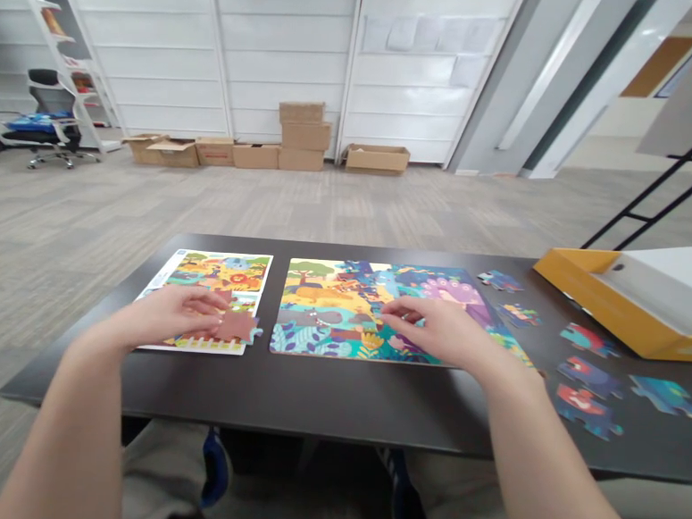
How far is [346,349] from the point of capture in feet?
1.150

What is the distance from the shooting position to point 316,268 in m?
0.483

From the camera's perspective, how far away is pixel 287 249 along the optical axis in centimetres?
150.5

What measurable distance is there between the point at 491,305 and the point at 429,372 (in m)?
0.187

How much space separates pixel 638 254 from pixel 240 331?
67.3 cm

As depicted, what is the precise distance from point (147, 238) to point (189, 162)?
59.50 inches

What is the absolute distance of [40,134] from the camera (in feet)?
6.190

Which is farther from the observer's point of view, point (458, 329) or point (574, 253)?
point (574, 253)

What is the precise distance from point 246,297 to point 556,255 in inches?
20.75

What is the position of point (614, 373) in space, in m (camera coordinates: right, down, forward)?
(0.308, 0.174, 0.396)

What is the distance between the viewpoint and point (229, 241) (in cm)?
147.5

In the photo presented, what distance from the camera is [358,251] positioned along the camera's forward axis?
62.06 inches

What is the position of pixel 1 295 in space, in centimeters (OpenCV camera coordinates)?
(-150.0, 21.5, 98.5)

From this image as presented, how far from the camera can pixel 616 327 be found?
1.475 ft

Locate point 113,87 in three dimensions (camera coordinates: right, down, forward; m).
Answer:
(-2.133, -2.088, 2.090)

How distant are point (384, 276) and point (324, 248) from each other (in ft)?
3.533

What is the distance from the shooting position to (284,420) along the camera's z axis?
11.34 inches

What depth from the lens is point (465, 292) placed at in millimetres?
482

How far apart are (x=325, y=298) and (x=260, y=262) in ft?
0.492
